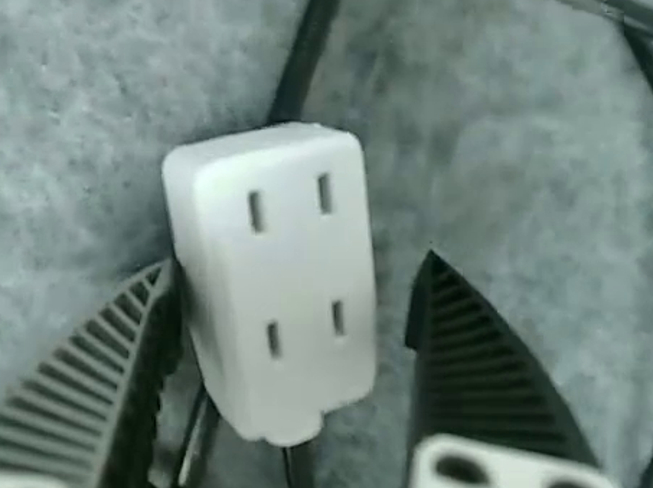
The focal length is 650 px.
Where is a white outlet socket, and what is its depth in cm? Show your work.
Location: (277, 277)
Opposite edges: (189, 302), (372, 270)
Size in pixels = sqrt((372 - 189)^2 + (302 - 270)^2) = 186 px
Actual size: about 3.7 cm
Depth = focal length * actual size / size in pixels = 650 * 3.7 / 186 = 12.9 cm
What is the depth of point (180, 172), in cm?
12.2
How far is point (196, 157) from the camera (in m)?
0.12
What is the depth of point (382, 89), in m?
0.15
